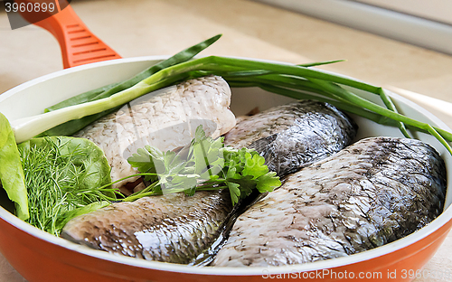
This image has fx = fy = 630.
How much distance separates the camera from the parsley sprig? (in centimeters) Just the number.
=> 36.3
